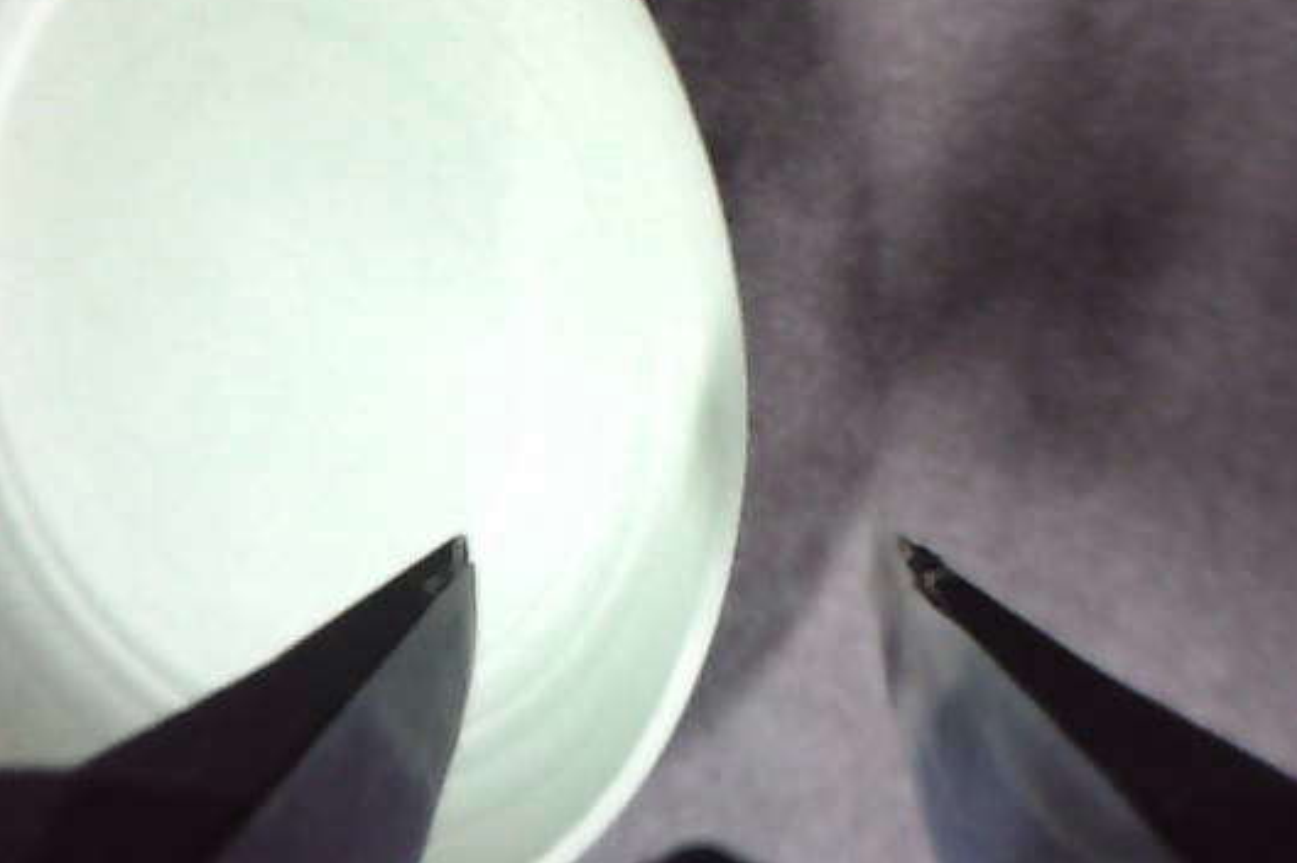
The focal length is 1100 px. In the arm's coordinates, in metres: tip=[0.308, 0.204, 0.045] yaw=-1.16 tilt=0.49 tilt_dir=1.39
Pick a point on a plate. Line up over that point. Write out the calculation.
Plate: at (305, 239)
Spot straight below the gripper: (718, 540)
Gap right in the image ≈ -0.085 m
Gap up in the image ≈ 0.038 m
Image right, in the arm's axes = (cos(yaw), sin(yaw)) = (cos(-1.16), sin(-1.16)) = (0.399, -0.917)
Image up, in the arm's axes = (-sin(yaw), cos(yaw)) = (0.917, 0.399)
Move = gap right · image right + gap up · image up = -0.085 · (0.399, -0.917) + 0.038 · (0.917, 0.399) = (0.001, 0.093) m
New position = tip + move = (0.308, 0.204) + (0.001, 0.093) = (0.309, 0.297) m
Length of the move = √(0.001² + 0.093²) = 0.093 m
Lined up already (within 0.02 m)? 0.093 ≥ 0.02, so no
